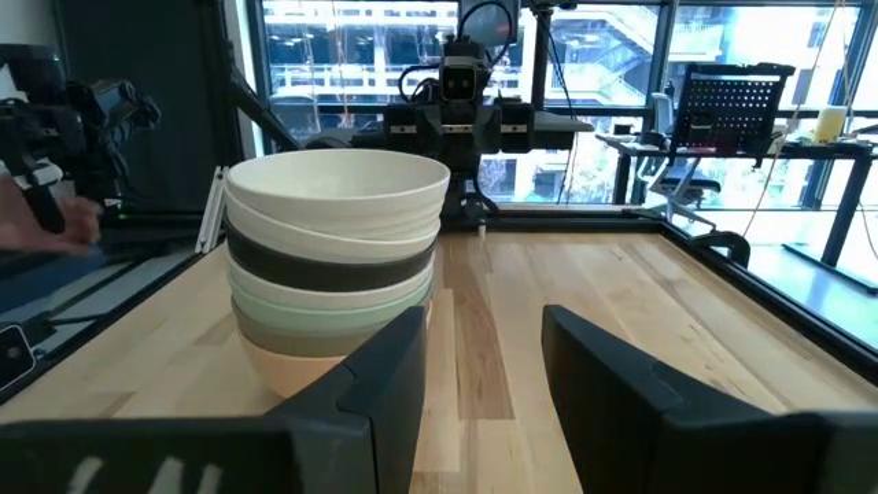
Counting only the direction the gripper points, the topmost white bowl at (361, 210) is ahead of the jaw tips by 14.8 cm.
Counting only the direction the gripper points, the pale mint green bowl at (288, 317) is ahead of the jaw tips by 15.1 cm.
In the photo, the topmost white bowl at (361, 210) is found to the left of the gripper.
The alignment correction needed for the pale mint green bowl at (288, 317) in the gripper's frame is 11.0 cm left and 8.4 cm down.
